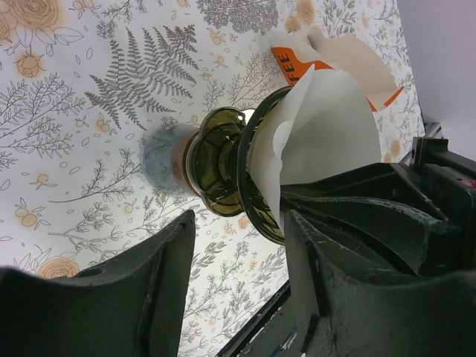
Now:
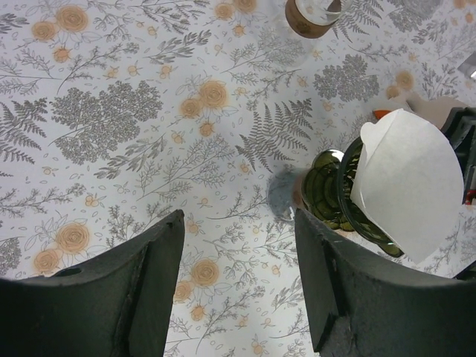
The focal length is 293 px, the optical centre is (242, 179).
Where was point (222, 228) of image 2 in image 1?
[78, 213]
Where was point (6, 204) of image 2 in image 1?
out of view
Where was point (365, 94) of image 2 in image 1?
[262, 24]
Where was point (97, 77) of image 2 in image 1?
out of view
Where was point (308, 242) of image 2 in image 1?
on the gripper
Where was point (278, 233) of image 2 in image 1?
[160, 207]
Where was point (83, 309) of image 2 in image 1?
on the gripper
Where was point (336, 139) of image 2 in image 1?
[228, 83]
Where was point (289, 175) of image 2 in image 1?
[170, 133]
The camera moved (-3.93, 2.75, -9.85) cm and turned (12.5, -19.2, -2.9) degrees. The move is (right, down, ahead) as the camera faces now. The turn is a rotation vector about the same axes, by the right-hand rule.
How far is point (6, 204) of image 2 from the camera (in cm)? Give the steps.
Match in image 1: out of view, so can't triangulate
Depth ≈ 36.3 cm
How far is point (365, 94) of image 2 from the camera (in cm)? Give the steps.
Match in image 1: (262, 24)
Lens distortion: small
Corrected for the turn = (262, 24) rotated by (-12.5, 19.2, 2.9) degrees = (367, 93)
Disparity in x = 367 - 365 = 2 px, too small to triangulate
Depth ≈ 51.7 cm
